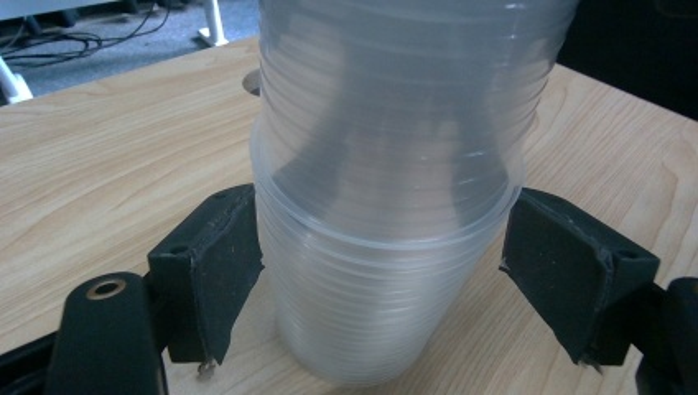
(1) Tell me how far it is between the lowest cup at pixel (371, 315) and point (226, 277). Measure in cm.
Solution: 4.3 cm
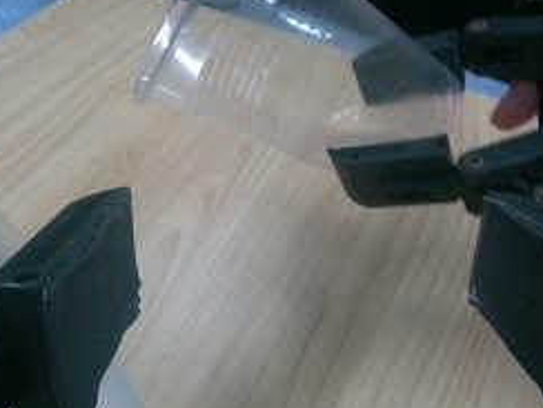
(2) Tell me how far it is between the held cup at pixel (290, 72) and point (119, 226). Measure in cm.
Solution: 7.4 cm
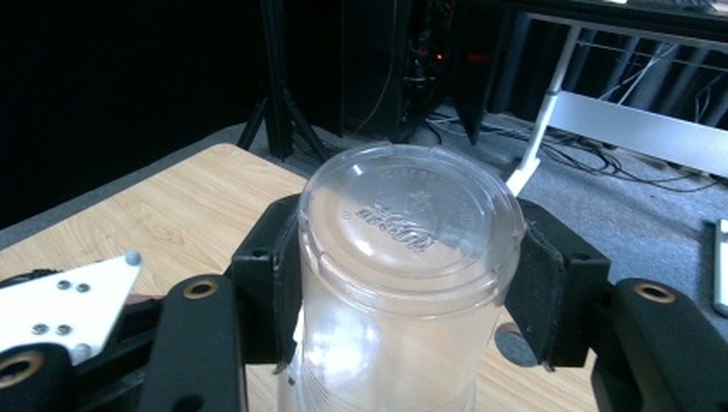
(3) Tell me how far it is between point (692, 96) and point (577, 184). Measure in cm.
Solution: 56.9 cm
